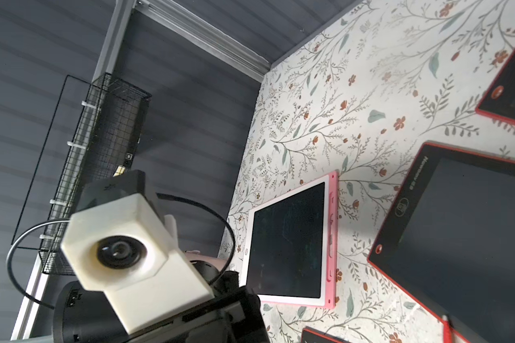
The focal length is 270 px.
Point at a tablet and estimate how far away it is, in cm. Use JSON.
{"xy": [290, 246], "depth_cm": 46.0}
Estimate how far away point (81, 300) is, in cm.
19.4
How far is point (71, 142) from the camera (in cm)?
58.7
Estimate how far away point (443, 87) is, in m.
0.30
